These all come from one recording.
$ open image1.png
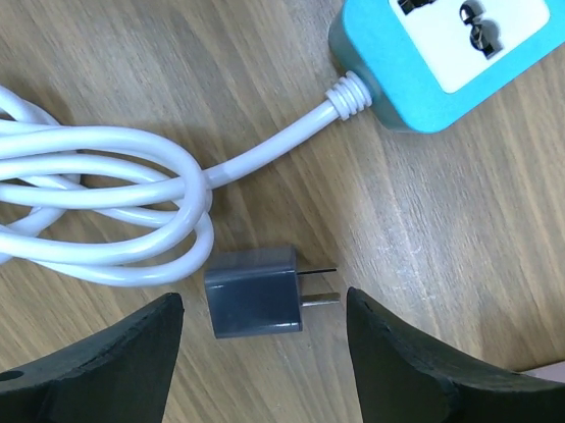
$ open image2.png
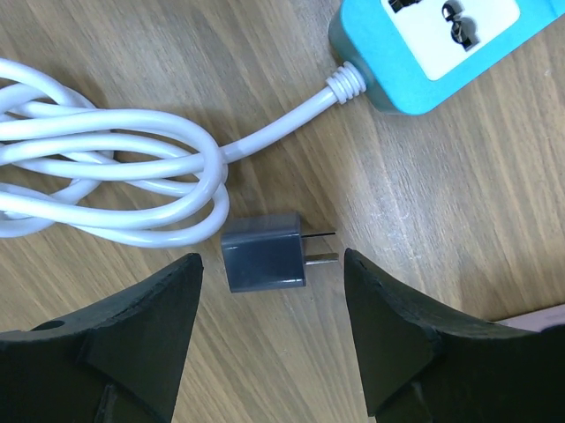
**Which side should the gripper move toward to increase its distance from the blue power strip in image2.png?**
left

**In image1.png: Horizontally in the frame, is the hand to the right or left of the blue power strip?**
left

